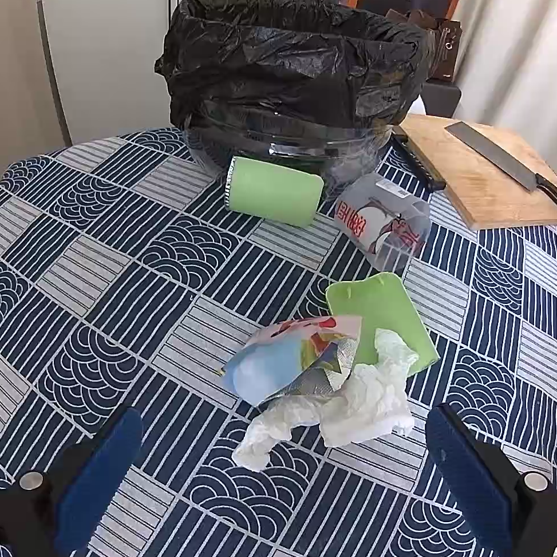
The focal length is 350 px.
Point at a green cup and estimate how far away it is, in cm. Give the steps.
Pixel: (275, 196)
Edges: (224, 180), (319, 204)
Size in pixels = √((319 - 224)² + (204 - 180)²) = 98 px
True size ≈ 8.6 cm
Depth = focal length × true size / size in pixels = 350 × 8.6 / 98 = 30.7 cm
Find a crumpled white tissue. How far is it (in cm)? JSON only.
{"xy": [356, 399], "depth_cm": 20.8}
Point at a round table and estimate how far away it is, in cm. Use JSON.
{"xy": [99, 301], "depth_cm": 27.9}
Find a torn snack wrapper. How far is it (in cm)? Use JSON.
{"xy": [288, 359], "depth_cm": 20.2}
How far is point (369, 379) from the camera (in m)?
0.207
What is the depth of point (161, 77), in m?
1.116
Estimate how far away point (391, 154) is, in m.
0.446
